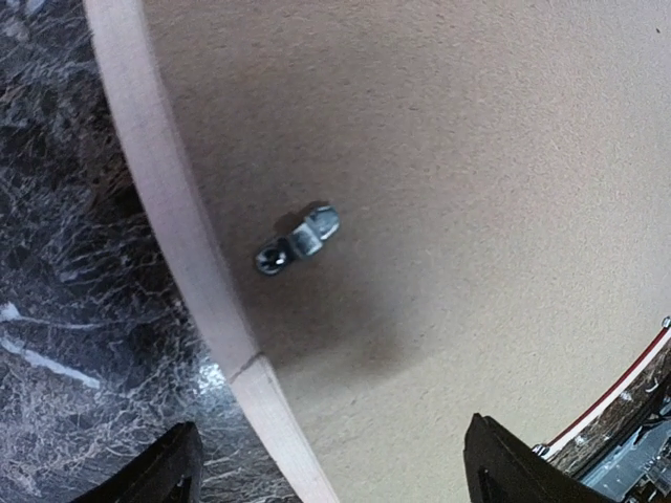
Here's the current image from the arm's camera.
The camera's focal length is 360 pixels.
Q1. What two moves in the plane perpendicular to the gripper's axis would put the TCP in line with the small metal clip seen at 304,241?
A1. 0.9cm left, then 4.9cm up

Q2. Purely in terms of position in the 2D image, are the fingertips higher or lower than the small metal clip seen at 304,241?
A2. lower

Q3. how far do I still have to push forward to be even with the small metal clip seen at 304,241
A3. 3.1cm

